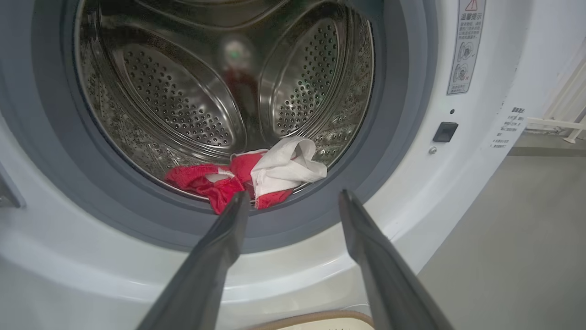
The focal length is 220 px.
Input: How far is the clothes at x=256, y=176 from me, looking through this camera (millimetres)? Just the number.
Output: 314
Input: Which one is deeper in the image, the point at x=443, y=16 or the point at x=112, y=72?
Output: point at x=112, y=72
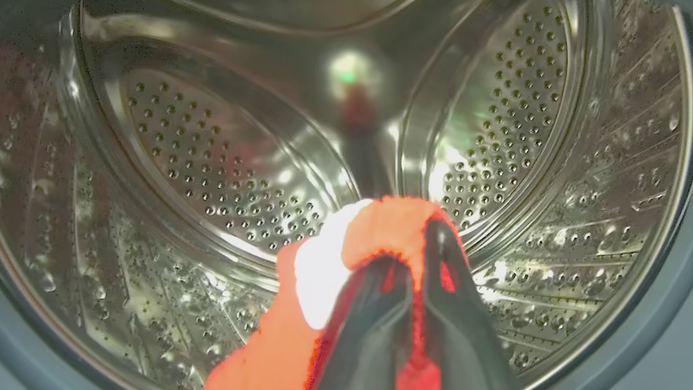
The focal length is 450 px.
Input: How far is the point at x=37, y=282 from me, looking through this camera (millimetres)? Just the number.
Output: 237
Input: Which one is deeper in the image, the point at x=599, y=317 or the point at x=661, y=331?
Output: point at x=599, y=317
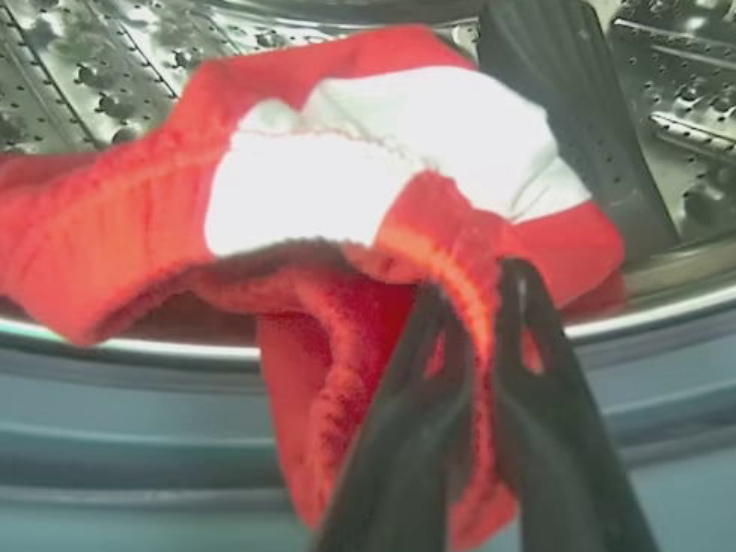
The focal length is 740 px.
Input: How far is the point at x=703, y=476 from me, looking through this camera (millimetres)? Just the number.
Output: 120
